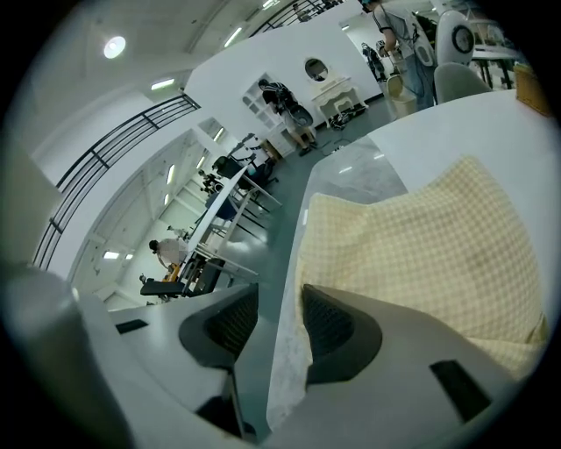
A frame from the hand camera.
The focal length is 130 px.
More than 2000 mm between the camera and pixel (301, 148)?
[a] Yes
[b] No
a
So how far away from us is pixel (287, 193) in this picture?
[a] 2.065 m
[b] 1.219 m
a
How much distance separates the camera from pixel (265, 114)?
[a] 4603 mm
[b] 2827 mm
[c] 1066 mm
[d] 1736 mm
b
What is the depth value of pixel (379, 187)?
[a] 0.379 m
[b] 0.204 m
b
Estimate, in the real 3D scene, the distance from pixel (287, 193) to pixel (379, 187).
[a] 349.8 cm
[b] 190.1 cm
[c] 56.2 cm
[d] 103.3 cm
b
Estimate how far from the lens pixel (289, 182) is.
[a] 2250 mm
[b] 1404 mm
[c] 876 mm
a
